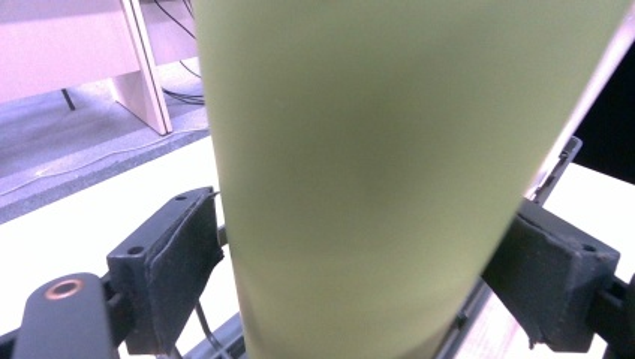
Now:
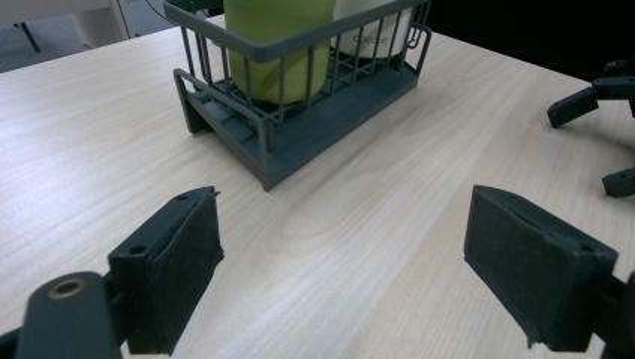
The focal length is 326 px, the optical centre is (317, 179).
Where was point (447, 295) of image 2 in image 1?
out of view
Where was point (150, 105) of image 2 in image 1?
hidden
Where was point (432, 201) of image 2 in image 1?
out of view
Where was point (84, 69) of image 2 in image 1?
[63, 231]
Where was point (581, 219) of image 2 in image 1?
out of view
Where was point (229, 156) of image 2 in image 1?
out of view
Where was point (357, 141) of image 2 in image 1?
out of view
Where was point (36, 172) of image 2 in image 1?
out of view
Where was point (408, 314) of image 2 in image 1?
out of view
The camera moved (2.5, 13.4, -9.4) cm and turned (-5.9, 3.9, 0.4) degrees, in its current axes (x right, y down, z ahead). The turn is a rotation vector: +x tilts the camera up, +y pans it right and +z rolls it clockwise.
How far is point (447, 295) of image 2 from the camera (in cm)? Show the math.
Same point in image 1: out of view, so can't triangulate
Estimated depth ≈ 18.8 cm
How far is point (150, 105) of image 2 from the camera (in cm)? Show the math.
Same point in image 1: hidden, so can't triangulate
Estimated depth ≈ 30.3 cm
